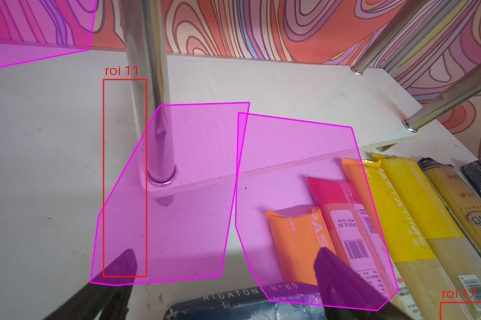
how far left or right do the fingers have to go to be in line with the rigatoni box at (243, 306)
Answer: Should be 0.016 m right.
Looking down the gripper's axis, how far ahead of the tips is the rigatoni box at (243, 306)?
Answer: 0.015 m in the pointing direction.
